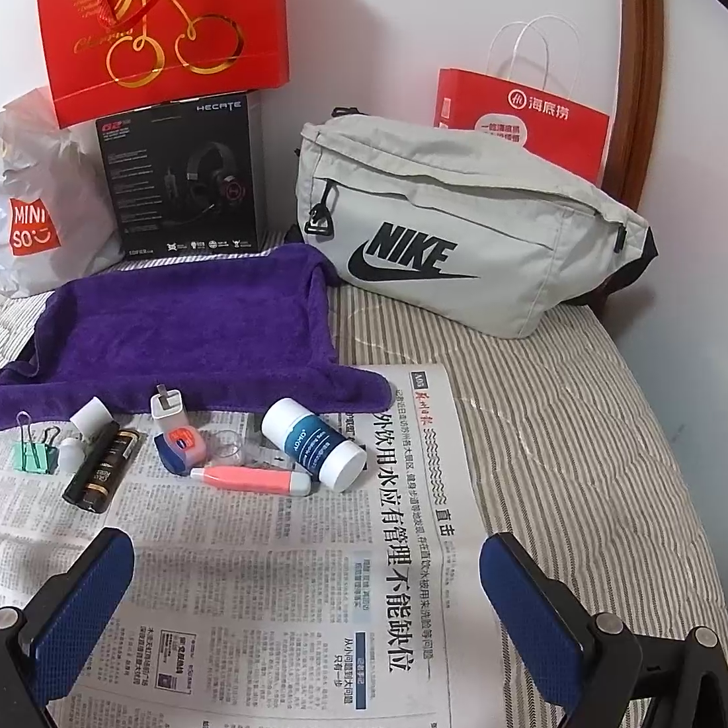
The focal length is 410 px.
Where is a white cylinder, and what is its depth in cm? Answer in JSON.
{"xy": [301, 433], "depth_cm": 28.5}
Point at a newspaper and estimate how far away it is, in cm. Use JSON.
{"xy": [301, 660], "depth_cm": 21.0}
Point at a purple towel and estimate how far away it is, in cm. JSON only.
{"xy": [235, 334], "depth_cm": 40.9}
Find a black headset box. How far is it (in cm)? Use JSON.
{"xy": [184, 164], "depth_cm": 43.9}
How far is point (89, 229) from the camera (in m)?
0.476
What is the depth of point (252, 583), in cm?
24.0
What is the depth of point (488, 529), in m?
0.261
